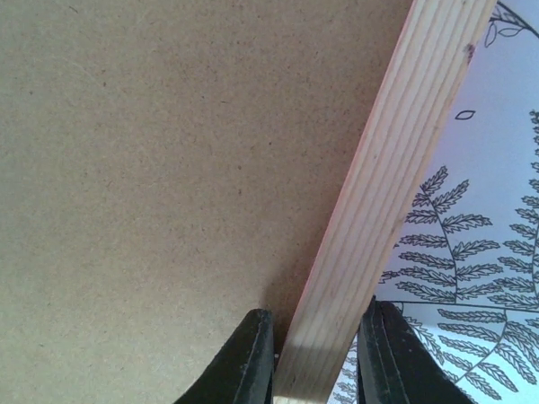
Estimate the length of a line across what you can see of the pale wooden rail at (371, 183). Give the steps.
True size ~ 1.5 cm
Endpoints: (347, 174), (411, 199)
Size in the image = sqrt((411 - 347)**2 + (199 - 174)**2) = 69 px
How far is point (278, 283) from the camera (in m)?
0.100
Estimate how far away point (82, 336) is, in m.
0.110
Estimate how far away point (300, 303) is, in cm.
8.8
